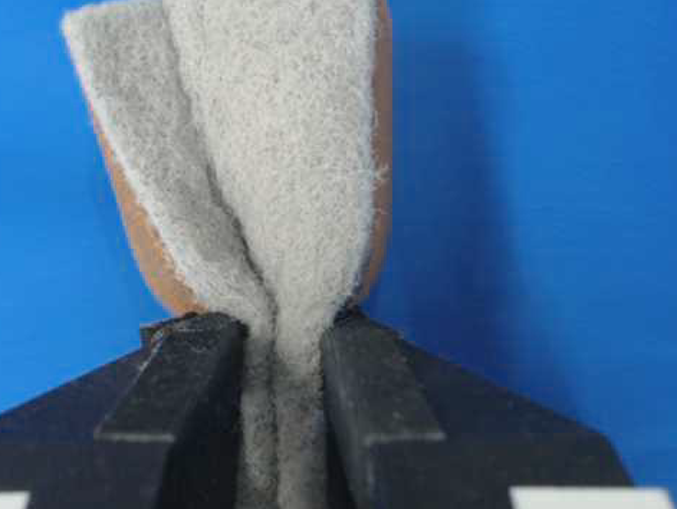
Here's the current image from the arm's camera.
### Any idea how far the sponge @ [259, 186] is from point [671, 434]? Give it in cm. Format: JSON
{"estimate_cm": 8.6}

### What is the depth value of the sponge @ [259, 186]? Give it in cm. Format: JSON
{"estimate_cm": 15.3}

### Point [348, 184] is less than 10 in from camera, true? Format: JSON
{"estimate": true}

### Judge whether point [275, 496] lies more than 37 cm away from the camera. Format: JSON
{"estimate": false}

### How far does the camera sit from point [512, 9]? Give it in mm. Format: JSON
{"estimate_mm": 186}

